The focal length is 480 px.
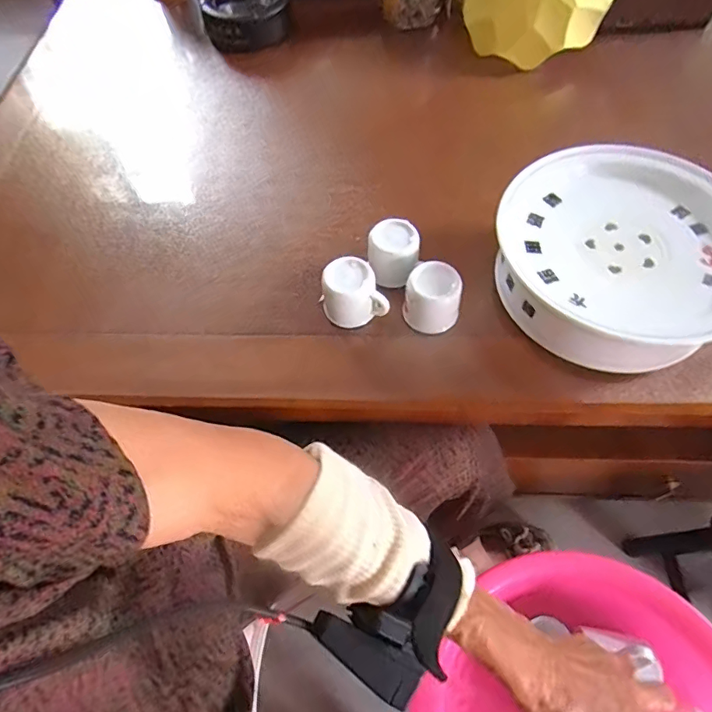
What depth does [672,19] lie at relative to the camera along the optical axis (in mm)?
693

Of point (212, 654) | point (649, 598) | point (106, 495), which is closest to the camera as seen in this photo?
point (106, 495)

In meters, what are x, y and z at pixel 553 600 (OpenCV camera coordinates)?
(0.215, 0.265, 0.520)

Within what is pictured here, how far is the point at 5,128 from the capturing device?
0.67 metres

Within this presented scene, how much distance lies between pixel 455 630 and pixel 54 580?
0.22 meters

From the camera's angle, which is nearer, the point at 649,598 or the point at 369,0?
the point at 649,598

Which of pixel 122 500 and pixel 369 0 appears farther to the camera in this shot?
pixel 369 0

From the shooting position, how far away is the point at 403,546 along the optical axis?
0.29 meters

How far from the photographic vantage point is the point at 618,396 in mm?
431

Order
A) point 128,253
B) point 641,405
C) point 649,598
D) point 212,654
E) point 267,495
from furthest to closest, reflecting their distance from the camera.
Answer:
1. point 128,253
2. point 649,598
3. point 641,405
4. point 212,654
5. point 267,495

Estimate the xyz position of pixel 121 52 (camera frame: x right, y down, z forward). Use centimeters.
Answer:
(-59.9, -77.7, 122.5)

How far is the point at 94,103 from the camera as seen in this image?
4.294 feet

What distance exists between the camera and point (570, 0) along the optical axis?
0.62m

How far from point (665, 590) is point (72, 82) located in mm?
1558

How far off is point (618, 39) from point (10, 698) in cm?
95.7

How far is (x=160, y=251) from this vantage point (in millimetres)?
549

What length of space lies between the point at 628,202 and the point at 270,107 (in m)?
0.48

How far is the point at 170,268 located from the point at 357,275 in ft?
0.74

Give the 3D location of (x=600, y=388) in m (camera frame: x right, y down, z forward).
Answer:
(0.223, 0.030, 0.437)

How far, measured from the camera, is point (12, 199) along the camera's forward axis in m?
0.61

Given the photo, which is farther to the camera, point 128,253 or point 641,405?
point 128,253

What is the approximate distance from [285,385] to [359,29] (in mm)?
670

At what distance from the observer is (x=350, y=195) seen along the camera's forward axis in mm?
576
